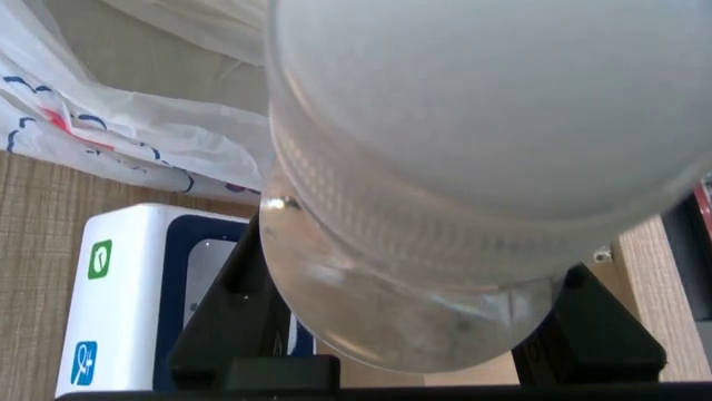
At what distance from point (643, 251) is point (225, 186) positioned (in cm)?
26.6

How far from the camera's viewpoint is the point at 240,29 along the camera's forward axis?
276 mm

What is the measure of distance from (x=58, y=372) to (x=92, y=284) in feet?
0.144

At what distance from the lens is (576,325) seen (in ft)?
0.235

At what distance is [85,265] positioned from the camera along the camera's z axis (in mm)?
177

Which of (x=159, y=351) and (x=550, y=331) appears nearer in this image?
(x=550, y=331)

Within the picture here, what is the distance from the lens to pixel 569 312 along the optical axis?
0.074m

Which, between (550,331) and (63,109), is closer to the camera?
(550,331)

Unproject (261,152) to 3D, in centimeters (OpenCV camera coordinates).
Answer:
(-5.8, -2.9, 22.7)

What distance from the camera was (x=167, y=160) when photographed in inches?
7.07

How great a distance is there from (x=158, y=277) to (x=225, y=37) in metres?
0.198

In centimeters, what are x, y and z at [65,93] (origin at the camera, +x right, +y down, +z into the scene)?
(-11.5, -4.2, 14.3)

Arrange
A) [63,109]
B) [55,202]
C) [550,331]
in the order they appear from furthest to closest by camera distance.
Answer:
[55,202]
[63,109]
[550,331]

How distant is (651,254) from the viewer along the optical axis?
0.739 feet

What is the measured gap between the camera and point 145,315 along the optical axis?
0.506ft

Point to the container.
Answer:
(467, 167)

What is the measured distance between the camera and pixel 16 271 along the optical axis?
0.543 feet

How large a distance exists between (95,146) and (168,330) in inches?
3.67
